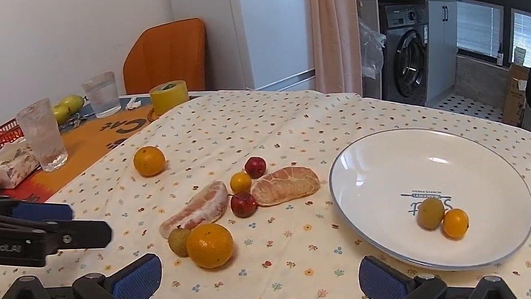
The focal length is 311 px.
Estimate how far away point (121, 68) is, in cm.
126.8
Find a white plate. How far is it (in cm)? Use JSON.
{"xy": [375, 166], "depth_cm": 32.0}
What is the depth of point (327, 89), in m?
1.29
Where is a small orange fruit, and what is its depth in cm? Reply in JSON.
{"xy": [455, 223], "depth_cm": 22.7}
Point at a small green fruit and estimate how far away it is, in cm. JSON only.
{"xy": [178, 241], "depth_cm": 27.0}
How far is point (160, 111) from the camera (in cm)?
61.1
